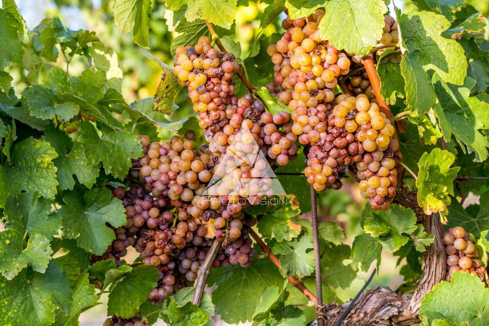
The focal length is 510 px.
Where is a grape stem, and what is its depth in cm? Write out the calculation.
Position in the image: (277, 265)
Edge pixels: (249, 231), (316, 304)
Apparent size = sqrt((316 - 249)^2 + (304 - 231)^2) = 99 px
True size ≈ 11.8 cm
Distance from the camera = focal length * true size / apparent size = 510 * 11.8 / 99 = 60.8 cm
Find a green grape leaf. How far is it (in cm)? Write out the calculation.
Position in the image: (427, 57)
Edge pixels: (424, 11), (428, 110)
Apparent size = sqrt((428 - 424)^2 + (110 - 11)^2) = 99 px
True size ≈ 9.5 cm
Distance from the camera = focal length * true size / apparent size = 510 * 9.5 / 99 = 48.9 cm
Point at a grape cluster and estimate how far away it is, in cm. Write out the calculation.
Position in the image: (305, 60)
Edge pixels: (303, 18), (308, 106)
Apparent size = sqrt((308 - 303)^2 + (106 - 18)^2) = 88 px
True size ≈ 8.5 cm
Distance from the camera = focal length * true size / apparent size = 510 * 8.5 / 88 = 49.3 cm
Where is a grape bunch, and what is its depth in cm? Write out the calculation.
Position in the image: (184, 250)
Edge pixels: (143, 262), (248, 231)
Apparent size = sqrt((248 - 143)^2 + (262 - 231)^2) = 109 px
True size ≈ 12.2 cm
Distance from the camera = focal length * true size / apparent size = 510 * 12.2 / 109 = 57.1 cm
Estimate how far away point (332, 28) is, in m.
0.459
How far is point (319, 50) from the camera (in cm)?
48.6
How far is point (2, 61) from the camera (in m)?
0.504
